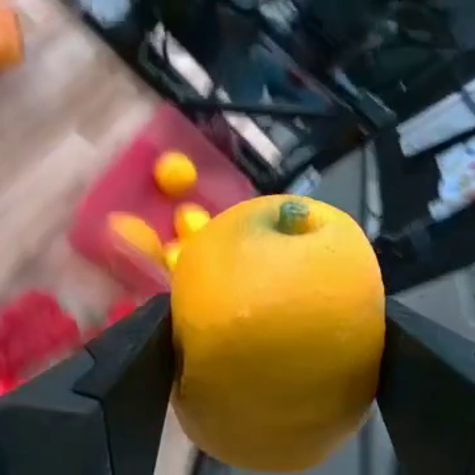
### how much distance between gripper fingers and the fruit
I need it in cm.
3.0 cm.

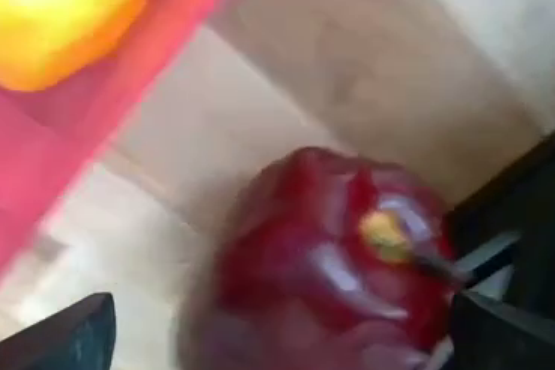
### how much distance between gripper fingers and the maroon fruit seen at column 319, row 292
I need it in cm.
0.7 cm.

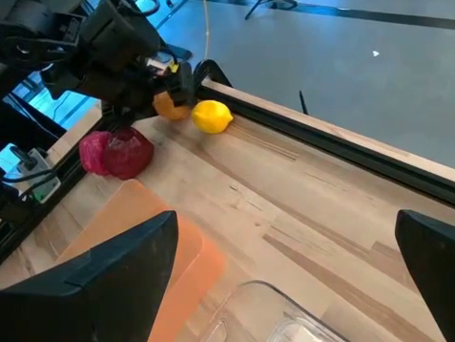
### how much distance between gripper fingers and the yellow lemon
I need it in cm.
41.0 cm.

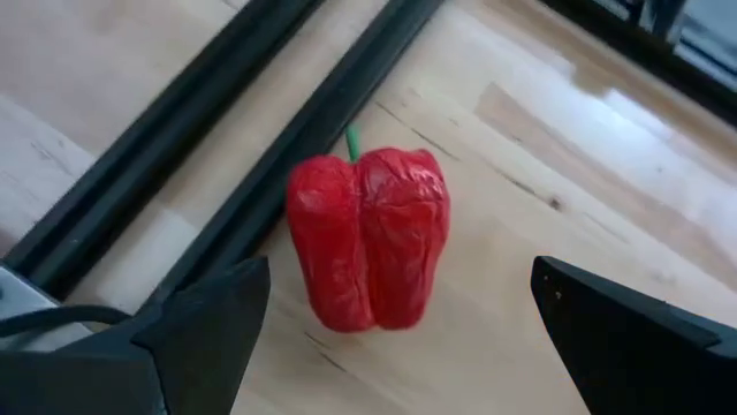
### how much distance between gripper fingers and the loose red pepper seen at column 370, row 235
I need it in cm.
3.0 cm.

